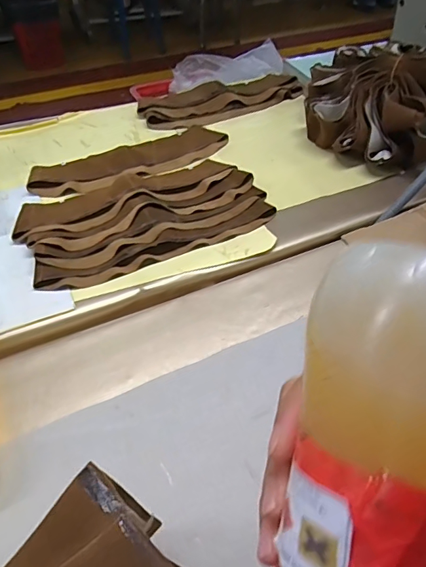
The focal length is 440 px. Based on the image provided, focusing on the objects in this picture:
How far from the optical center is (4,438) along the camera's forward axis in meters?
0.458

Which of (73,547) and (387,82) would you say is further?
(387,82)

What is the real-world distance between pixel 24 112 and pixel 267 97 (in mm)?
1943

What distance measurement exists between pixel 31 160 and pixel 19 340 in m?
0.390

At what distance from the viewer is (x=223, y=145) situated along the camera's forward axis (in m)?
0.818

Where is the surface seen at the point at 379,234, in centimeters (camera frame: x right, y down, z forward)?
(25.8, -7.7, 68.4)

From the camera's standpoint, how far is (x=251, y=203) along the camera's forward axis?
0.705 meters

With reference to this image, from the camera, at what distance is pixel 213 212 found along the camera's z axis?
2.249 ft

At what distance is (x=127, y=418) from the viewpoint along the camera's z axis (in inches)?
18.91

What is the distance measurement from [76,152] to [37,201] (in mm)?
160

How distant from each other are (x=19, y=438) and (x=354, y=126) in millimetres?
689

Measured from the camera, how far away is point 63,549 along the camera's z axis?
0.166 m

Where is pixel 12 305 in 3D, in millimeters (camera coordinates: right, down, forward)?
(-258, 28, 566)

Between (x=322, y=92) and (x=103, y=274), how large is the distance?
21.33 inches

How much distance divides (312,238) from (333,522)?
568mm

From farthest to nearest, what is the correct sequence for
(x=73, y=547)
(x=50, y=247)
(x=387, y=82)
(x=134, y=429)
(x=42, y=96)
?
(x=42, y=96) → (x=387, y=82) → (x=50, y=247) → (x=134, y=429) → (x=73, y=547)

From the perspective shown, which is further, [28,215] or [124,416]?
[28,215]

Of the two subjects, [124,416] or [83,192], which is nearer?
[124,416]

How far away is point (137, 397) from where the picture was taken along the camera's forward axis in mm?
492

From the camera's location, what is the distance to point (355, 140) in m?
0.761

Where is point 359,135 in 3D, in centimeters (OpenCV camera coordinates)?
(25.2, -25.4, 75.7)

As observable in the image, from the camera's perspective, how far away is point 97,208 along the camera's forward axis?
2.208 feet

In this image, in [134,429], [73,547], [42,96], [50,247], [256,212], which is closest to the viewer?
[73,547]
